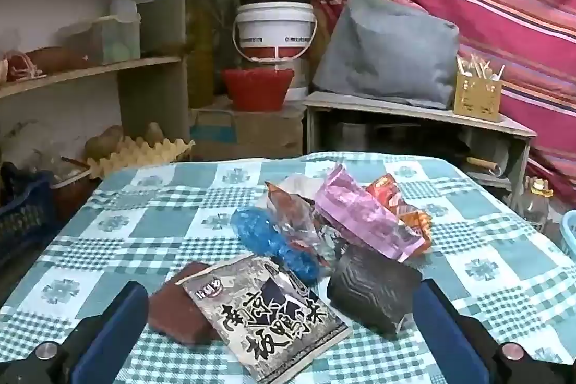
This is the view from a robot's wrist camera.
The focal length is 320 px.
1. With the black crinkled wrapper near (373, 295) as reference, answer right or left: where is the grey printed packet near (274, 326) in the image?
Left.
2. Is the pink wrapper near (362, 217) narrow enough to fit between gripper fingers that open to 22mm? (Y/N)
N.
3. How far should the pink wrapper near (362, 217) move left/right, up/down and forward/back, in the camera's frame, to reach where the blue wrapper near (268, 243) is? Report lengths in mm.
Left by 87mm, down by 29mm, forward by 41mm.
